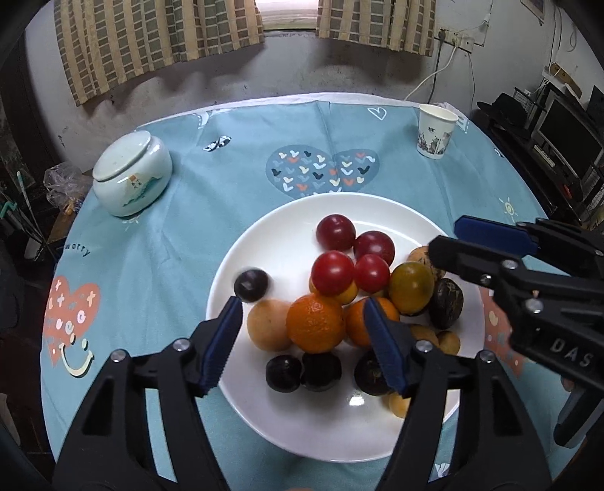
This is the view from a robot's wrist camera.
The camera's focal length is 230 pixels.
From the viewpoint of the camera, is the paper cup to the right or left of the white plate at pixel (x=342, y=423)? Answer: right
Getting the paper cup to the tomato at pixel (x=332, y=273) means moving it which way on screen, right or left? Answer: left
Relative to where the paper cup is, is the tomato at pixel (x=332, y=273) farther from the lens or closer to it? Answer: closer
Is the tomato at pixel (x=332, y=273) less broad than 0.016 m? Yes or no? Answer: No
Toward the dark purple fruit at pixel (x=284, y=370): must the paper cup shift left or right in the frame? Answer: left
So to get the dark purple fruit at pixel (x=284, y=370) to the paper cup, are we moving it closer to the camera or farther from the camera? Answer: farther
